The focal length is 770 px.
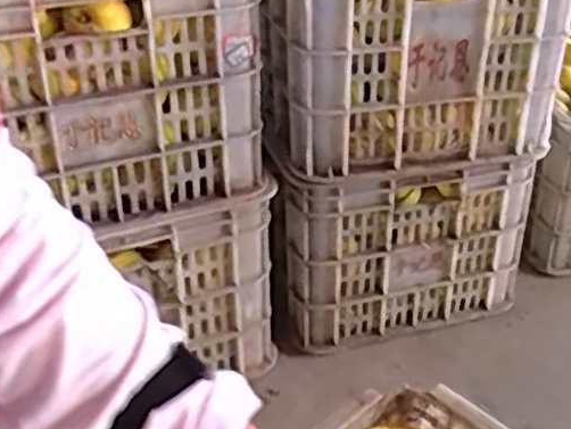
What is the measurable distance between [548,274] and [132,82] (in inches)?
29.27

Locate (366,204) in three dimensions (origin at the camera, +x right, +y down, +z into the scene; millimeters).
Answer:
(101, -13, 945)

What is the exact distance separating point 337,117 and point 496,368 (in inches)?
17.01

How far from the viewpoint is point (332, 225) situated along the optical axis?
947 mm

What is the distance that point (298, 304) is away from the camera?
40.55 inches

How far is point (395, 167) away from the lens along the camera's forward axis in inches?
36.00

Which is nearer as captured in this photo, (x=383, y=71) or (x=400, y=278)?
(x=383, y=71)

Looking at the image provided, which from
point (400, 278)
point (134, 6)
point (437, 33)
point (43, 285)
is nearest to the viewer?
point (43, 285)

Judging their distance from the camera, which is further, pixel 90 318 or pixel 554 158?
pixel 554 158

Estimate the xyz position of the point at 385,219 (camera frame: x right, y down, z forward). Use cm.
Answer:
(12.7, 0.6, 96.6)

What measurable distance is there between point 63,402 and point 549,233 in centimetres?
93.4

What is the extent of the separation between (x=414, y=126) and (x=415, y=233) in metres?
0.167

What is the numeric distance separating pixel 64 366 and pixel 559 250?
3.124 feet

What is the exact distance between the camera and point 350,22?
2.594 ft

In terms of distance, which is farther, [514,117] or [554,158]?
[554,158]

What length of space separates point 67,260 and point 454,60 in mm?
601

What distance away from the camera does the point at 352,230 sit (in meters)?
0.964

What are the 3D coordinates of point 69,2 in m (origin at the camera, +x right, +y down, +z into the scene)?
(-0.194, -0.192, 0.707)

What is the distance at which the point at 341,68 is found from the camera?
0.821 m

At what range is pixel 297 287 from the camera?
1.023 metres

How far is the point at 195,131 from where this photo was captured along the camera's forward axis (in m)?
0.820

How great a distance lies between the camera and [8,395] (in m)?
0.376

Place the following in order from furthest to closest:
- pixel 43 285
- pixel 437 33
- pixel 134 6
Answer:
1. pixel 437 33
2. pixel 134 6
3. pixel 43 285
